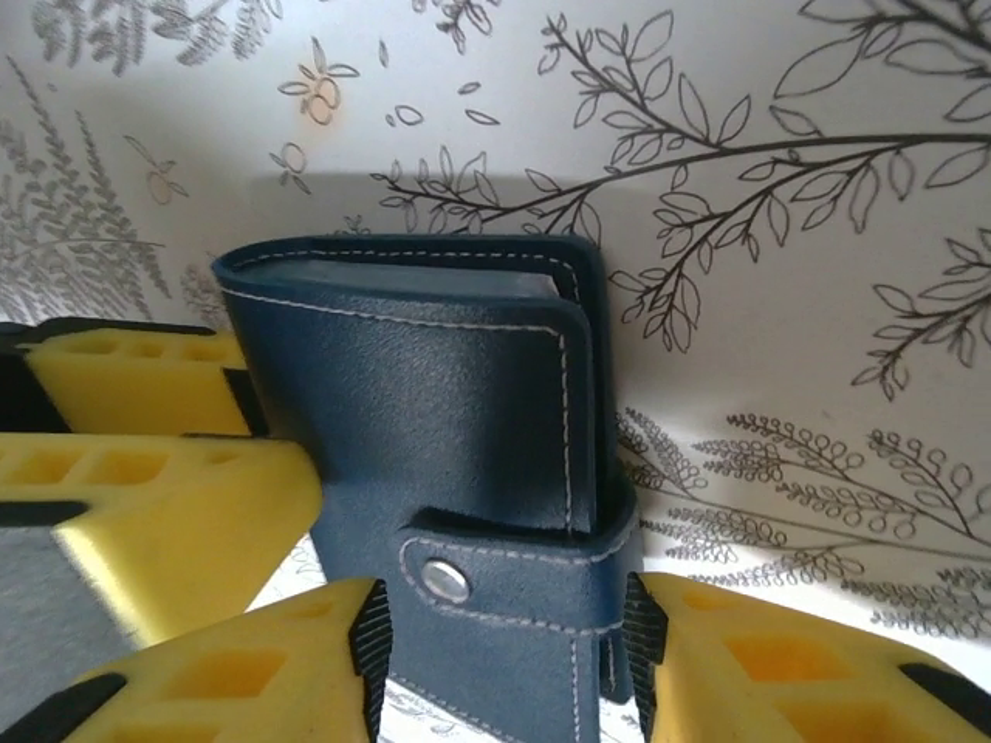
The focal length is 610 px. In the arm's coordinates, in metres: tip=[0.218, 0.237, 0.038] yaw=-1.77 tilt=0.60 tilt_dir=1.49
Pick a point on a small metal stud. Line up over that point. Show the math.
Small metal stud: pixel (445, 581)
Going straight down, the gripper lands at: (527, 576)
Offset right in the image ≈ -0.016 m
Offset up in the image ≈ -0.007 m
Image right, in the arm's axes = (cos(yaw), sin(yaw)) = (cos(-1.77), sin(-1.77)) = (-0.198, -0.980)
Image up, in the arm's axes = (-sin(yaw), cos(yaw)) = (0.980, -0.198)
Move = offset right × image right + offset up × image up = -0.016 × (-0.198, -0.980) + (-0.007) × (0.980, -0.198) = (-0.004, 0.017) m
Target = tip + move = (0.218, 0.237) + (-0.004, 0.017) = (0.214, 0.254) m
Length of the move = √((-0.004)² + 0.017²) = 0.017 m
Lined up to begin with (within 0.02 m)? 0.017 < 0.02, so yes
